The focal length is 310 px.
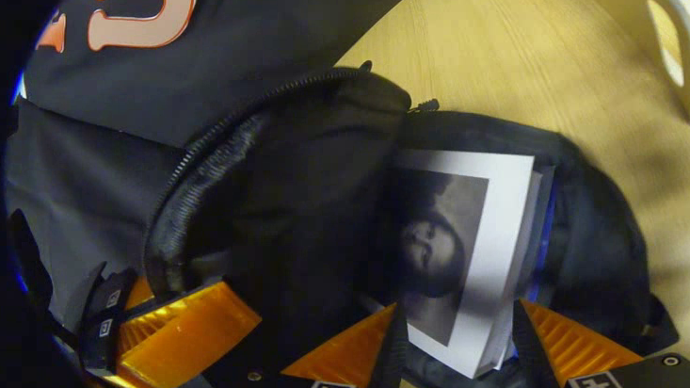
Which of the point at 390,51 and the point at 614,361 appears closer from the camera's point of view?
the point at 614,361

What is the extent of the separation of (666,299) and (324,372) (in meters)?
0.194

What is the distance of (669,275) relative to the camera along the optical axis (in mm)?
95

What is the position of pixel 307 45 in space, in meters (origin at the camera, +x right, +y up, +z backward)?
(-0.109, 0.364, -0.608)

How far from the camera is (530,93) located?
21.4 centimetres

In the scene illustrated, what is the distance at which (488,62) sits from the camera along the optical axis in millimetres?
264

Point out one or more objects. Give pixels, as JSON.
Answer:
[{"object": "book", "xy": [466, 253]}]

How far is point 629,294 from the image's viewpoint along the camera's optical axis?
111mm

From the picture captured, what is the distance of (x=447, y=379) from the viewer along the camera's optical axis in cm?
21.7

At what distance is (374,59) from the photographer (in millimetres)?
504

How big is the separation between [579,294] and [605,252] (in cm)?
3.5

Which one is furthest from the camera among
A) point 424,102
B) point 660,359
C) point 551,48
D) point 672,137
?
point 424,102

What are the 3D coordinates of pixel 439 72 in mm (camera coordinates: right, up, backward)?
(106, 168, -332)

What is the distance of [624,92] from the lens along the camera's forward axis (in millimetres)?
137

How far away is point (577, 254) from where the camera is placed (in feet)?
0.474

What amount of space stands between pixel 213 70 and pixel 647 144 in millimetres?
798

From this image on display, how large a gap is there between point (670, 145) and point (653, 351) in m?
0.157

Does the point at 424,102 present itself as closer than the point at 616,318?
No
